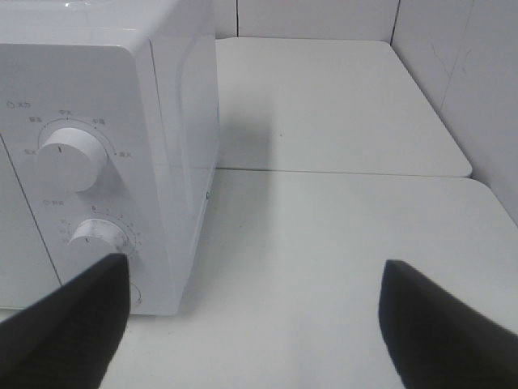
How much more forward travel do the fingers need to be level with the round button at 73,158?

13.3 cm

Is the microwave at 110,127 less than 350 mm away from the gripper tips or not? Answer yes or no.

yes

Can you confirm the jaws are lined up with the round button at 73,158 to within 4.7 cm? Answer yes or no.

no

